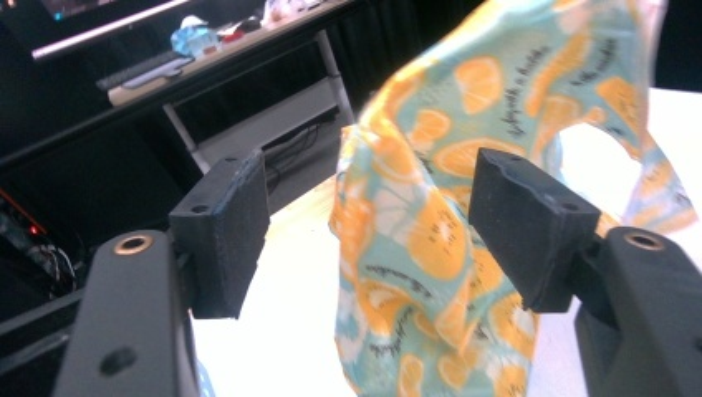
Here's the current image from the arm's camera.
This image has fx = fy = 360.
Input: State how much farther from the camera pixel <182, 47> is than the cloth at <429, 248>. Answer in feet. Roughly is fine.
Output: 3
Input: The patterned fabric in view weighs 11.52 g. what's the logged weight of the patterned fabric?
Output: 11.52 g
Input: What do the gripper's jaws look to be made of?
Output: They look like dark plastic or rubber, with brass-coloured fittings set into them.
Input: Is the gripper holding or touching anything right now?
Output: Can't tell for sure; patterned fabric is between or just behind the jaws
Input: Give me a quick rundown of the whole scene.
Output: A dark two-jaw gripper is in front of a bright white work surface, with a teal and orange fruit-print piece of fabric around the middle and right of the view. Behind it on the left is a desk with assorted items on top and cables underneath. The far background is mostly dark.
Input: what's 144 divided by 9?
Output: 144 divided by 9 is 16.
